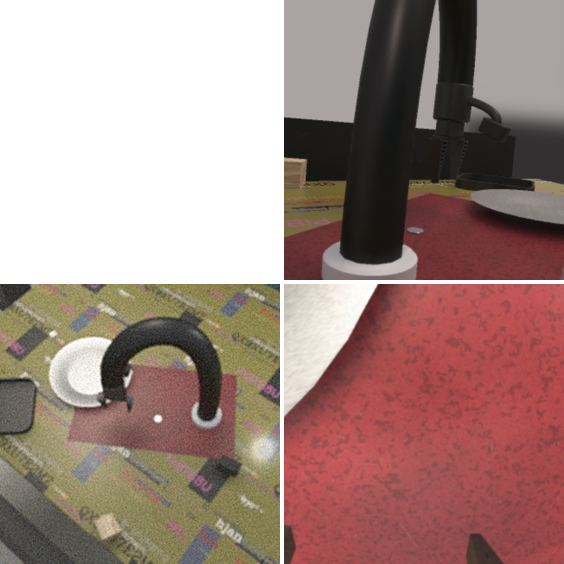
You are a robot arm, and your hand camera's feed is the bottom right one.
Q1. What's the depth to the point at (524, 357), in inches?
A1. About 5.4 in

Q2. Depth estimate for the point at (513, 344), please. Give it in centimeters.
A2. About 13.4 cm

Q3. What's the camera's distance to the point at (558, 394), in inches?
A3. About 5.6 in

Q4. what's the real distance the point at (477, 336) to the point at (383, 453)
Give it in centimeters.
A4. About 7.4 cm

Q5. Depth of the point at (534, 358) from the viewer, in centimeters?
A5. About 13.7 cm

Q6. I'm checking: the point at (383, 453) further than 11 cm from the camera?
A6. Yes

